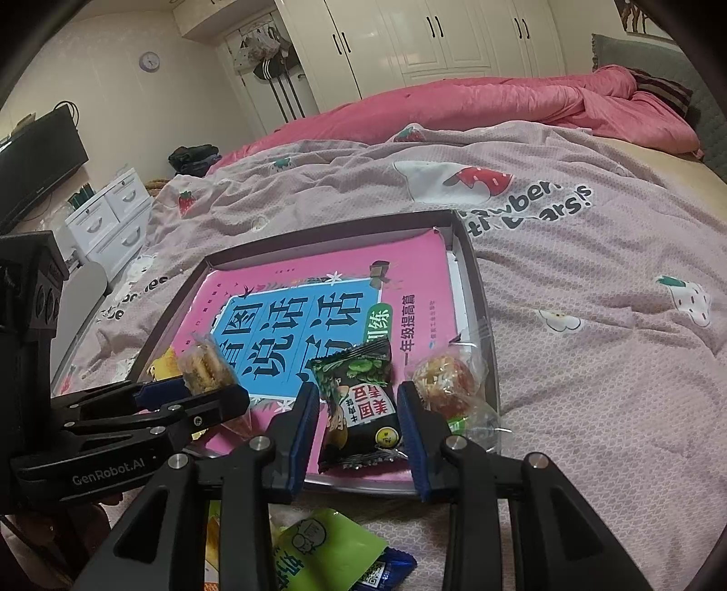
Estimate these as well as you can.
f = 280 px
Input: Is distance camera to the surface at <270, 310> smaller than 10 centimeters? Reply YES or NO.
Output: NO
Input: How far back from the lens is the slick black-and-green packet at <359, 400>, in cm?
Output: 13.8
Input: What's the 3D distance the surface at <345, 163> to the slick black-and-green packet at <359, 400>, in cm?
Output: 44.7
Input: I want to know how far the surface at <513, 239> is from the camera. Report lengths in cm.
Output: 21.3
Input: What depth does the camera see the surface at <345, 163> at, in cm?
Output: 44.9
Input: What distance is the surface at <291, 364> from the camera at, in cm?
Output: 19.6
